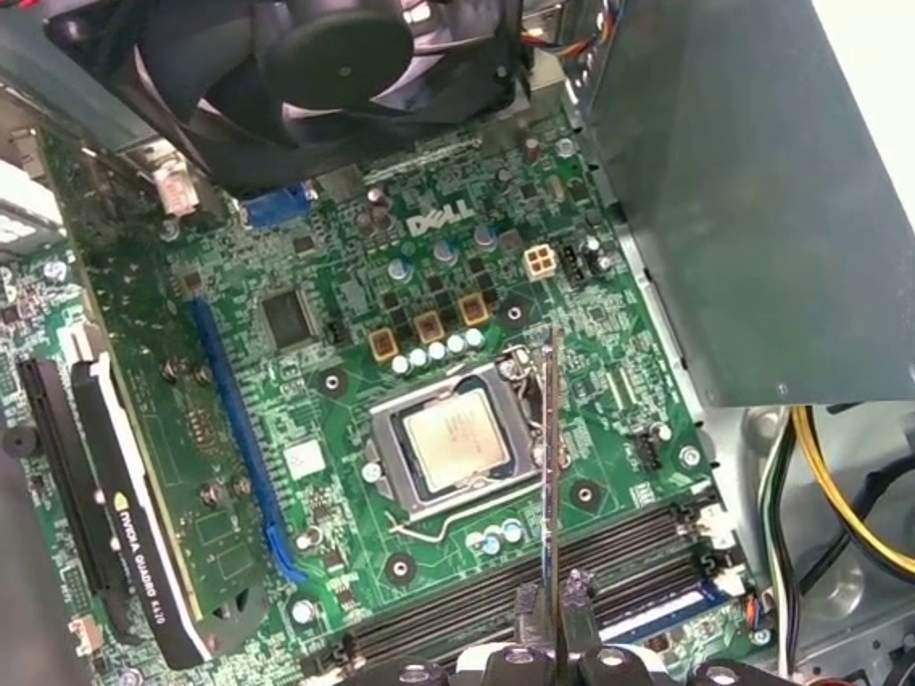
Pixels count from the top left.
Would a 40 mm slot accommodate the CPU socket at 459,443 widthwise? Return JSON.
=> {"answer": false}
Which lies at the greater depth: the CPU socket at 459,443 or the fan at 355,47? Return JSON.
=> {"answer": "CPU socket"}
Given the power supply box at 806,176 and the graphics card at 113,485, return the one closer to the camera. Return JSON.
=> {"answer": "power supply box"}
